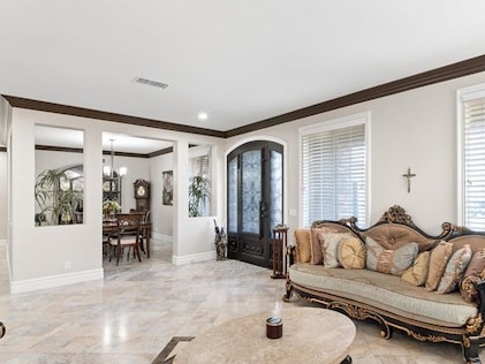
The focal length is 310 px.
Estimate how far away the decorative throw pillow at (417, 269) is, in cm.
311.6
